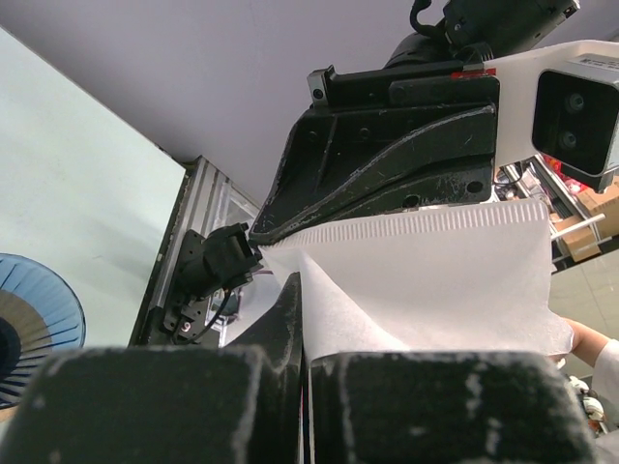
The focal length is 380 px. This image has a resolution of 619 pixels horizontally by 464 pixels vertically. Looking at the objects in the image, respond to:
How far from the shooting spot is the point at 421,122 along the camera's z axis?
7.18 inches

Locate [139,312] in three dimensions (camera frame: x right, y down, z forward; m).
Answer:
(-0.242, 0.109, 0.526)

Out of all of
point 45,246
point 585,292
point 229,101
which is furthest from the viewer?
point 585,292

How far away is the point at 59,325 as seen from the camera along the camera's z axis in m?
0.270

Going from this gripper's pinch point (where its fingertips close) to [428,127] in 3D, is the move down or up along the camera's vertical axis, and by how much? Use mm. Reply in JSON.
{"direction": "up", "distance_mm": 68}

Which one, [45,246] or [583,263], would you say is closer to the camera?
[45,246]

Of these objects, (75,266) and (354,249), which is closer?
(354,249)

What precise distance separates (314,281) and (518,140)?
139 millimetres

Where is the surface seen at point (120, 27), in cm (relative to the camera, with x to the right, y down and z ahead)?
(-32.2, -34.6, 62.5)

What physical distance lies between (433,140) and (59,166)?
21.41 inches

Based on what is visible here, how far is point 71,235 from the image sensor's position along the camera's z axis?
0.494 m

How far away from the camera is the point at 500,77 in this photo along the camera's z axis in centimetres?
17.7

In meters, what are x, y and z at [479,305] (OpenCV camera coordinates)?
(0.065, 0.028, 0.146)

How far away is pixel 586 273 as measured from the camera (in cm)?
361.8

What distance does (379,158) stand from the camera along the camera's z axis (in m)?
0.177

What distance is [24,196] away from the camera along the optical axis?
0.469 m

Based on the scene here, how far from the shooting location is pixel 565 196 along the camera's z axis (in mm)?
3667

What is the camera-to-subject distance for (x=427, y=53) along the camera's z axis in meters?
0.231

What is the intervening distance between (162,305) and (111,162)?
25.1 centimetres

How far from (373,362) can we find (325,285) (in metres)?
0.086

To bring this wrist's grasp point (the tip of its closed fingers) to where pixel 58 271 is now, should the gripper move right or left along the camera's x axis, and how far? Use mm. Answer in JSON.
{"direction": "left", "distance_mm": 312}

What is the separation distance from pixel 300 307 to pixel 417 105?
12.5 cm

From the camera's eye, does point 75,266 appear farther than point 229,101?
No

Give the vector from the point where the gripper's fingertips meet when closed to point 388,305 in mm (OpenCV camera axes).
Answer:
(32, 11, 1)

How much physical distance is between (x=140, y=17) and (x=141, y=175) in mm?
257

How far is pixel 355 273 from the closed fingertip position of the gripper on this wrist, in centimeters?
2.0

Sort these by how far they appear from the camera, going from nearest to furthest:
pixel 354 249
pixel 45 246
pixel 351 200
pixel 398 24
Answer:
pixel 354 249, pixel 351 200, pixel 45 246, pixel 398 24
